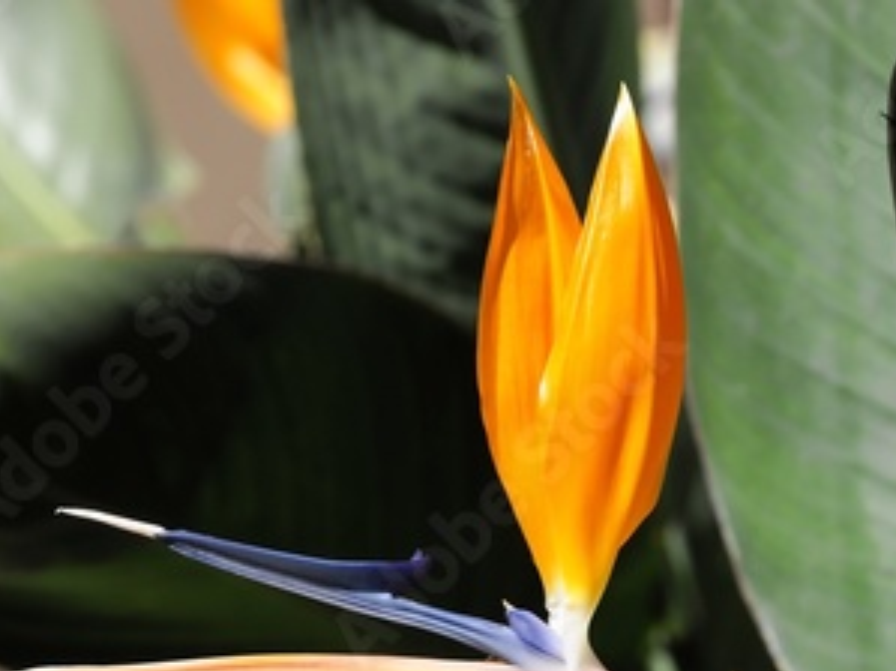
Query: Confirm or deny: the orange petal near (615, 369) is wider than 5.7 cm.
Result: Nope.
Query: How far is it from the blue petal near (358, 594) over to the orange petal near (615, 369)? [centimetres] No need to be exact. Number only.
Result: 7
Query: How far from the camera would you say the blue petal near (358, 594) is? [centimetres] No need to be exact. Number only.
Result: 65
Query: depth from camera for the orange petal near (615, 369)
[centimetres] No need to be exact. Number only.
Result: 62
